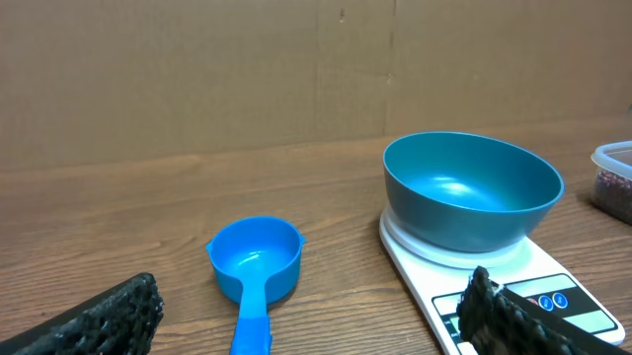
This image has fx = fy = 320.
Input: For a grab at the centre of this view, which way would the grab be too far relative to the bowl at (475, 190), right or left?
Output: Left.
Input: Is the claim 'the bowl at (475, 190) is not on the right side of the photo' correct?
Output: No.
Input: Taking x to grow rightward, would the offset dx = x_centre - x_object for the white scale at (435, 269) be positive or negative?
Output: Negative.
